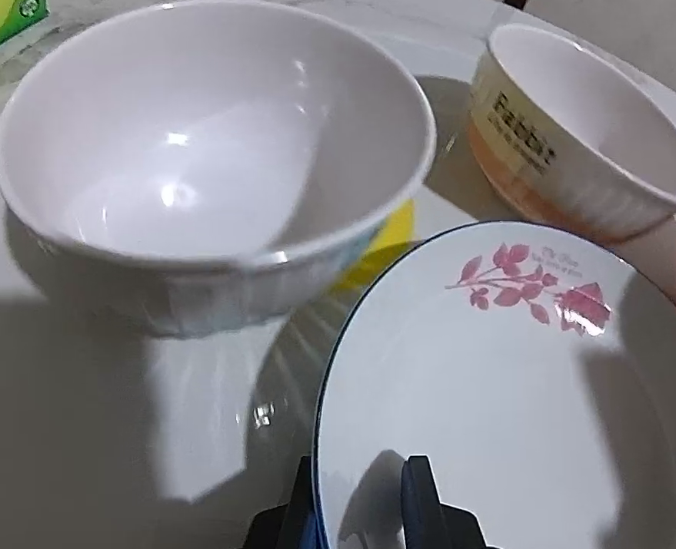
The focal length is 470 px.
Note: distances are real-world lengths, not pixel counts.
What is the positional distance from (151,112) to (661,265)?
0.847 feet

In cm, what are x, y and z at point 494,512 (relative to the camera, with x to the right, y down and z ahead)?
(4.8, 7.1, 12.5)

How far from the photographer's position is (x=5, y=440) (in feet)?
0.353

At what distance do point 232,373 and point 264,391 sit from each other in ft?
0.036

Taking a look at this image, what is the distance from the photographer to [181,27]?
140 mm

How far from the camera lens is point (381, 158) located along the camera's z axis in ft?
0.448

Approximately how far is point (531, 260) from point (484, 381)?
0.049 metres

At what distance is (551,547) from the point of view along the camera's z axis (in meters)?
0.121

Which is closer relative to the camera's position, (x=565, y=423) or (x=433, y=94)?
(x=565, y=423)

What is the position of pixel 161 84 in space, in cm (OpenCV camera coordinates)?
(-6.1, -6.8, 14.7)

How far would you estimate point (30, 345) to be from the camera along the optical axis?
12.6 cm

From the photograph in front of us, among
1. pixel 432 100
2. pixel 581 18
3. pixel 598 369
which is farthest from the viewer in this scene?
pixel 581 18

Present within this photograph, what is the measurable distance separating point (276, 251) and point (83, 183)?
0.295 ft

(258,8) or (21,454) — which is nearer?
(21,454)

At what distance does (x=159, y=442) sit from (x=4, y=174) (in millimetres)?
82

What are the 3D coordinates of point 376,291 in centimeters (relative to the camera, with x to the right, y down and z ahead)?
(1.1, 0.5, 13.0)

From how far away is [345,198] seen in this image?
150 mm

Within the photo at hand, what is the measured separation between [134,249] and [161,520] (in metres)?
0.088

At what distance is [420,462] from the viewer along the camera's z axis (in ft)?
0.372

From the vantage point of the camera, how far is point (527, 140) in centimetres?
15.7

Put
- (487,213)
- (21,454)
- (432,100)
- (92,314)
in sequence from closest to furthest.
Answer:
(21,454)
(92,314)
(487,213)
(432,100)

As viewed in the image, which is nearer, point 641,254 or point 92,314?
point 92,314

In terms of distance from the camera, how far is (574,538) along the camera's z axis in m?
0.124
